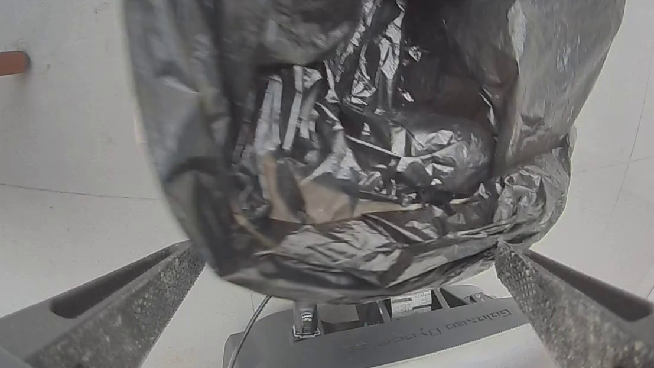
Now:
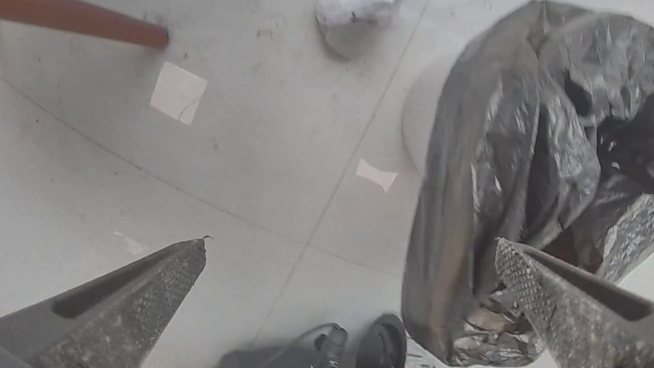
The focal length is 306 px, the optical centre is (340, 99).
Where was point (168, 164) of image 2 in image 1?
[82, 176]
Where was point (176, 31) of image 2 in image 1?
[33, 48]
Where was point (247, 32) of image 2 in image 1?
[87, 14]
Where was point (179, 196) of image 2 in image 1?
[107, 203]
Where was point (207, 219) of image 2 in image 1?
[140, 215]
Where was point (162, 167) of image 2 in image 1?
[79, 182]
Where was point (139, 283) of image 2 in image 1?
on the gripper
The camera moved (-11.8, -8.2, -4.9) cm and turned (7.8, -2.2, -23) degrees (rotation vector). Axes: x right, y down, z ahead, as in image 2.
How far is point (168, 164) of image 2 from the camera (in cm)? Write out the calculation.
In image 1: (82, 176)
Lens distortion: too large to triangulate
Depth by eye ≈ 38.5 cm
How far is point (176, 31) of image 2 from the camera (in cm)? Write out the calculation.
In image 1: (33, 48)
Lens distortion: too large to triangulate
Depth by eye ≈ 36.2 cm
